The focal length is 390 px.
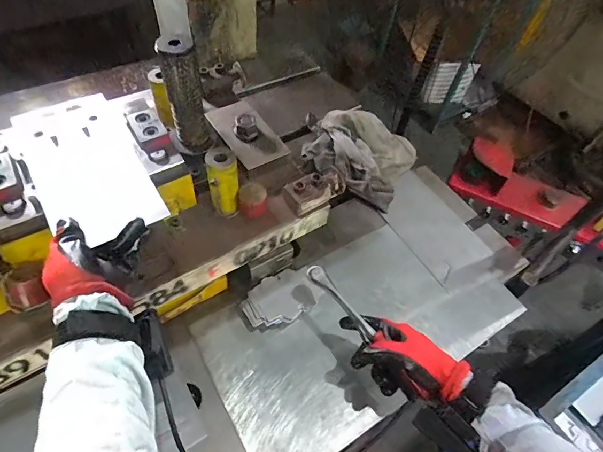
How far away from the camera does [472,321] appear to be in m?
0.649

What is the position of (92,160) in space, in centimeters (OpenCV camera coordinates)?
(-27.0, -8.5, 50.3)

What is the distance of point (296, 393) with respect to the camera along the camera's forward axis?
1.866 feet

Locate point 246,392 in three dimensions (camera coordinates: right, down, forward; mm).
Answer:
(-78, 237, 552)

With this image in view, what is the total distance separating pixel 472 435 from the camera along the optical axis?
415 mm

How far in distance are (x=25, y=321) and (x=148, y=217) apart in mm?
188

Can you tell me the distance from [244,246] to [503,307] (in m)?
0.455

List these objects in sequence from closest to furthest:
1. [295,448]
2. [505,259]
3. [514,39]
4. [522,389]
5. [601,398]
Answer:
[295,448] < [505,259] < [601,398] < [522,389] < [514,39]

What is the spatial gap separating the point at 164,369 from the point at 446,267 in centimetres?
51.9

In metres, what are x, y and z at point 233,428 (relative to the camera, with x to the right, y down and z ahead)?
(-0.092, 0.274, 0.527)

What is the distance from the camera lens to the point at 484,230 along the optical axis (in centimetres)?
75.1

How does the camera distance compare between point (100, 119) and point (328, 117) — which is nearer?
point (100, 119)

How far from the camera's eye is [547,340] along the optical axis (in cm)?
165.5

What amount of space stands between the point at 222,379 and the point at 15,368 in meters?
0.250

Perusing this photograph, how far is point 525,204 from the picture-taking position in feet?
3.733

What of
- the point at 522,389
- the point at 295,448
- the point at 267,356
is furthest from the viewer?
the point at 522,389

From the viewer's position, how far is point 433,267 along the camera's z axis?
705 millimetres

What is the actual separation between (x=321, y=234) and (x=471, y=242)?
29.4 centimetres

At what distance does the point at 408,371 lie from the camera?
1.505 feet

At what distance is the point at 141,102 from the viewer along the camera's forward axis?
57.4 cm

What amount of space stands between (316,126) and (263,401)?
0.585 metres

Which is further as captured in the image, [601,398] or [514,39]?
[514,39]

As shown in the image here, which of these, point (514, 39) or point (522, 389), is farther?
point (514, 39)
